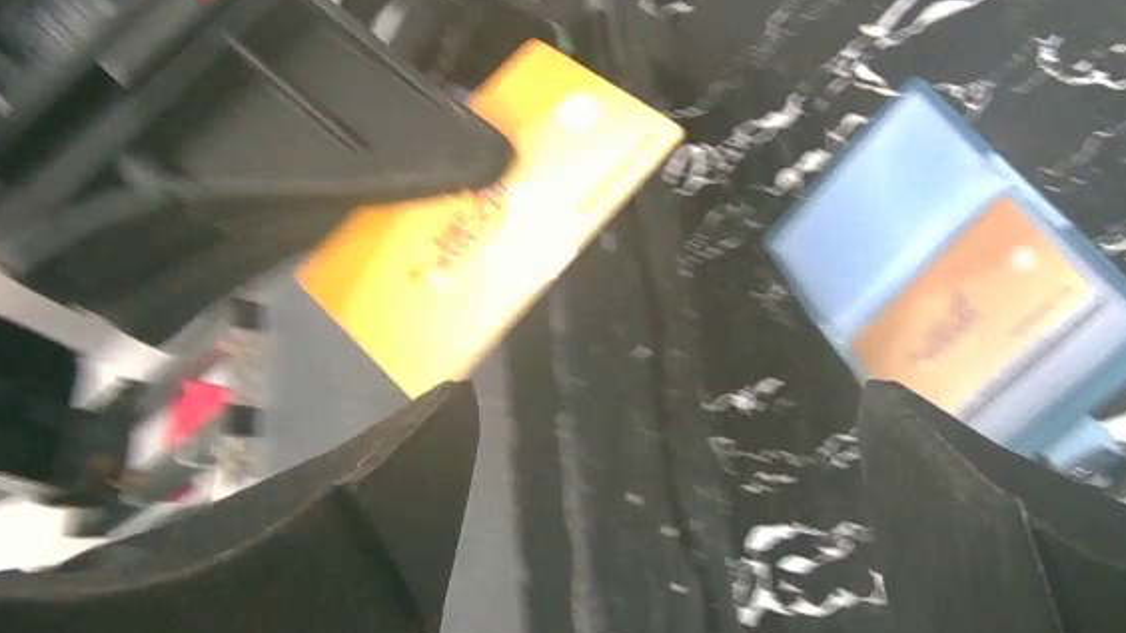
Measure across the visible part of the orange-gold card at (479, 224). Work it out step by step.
Physical span ≈ 8.4 cm
Endpoints: (360, 344), (616, 88)
Apparent span = √((616 - 360)² + (344 - 88)²) = 362 px
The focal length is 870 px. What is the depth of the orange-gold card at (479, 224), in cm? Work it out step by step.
Distance from the camera = focal length · physical span / apparent span = 870 · 8.4 / 362 = 20.2 cm
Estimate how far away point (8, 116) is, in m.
0.203
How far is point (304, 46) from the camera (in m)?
0.221
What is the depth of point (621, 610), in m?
0.441
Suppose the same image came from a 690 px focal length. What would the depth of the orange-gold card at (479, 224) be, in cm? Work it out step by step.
Distance from the camera = focal length · physical span / apparent span = 690 · 8.4 / 362 = 16.0 cm
